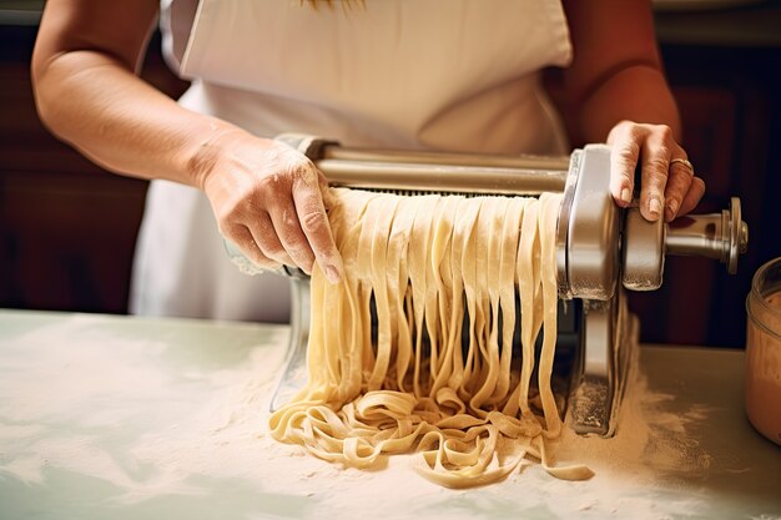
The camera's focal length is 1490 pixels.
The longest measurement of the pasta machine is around 315 mm.
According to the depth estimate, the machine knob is 884 mm from the camera.
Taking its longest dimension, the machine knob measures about 76 mm.
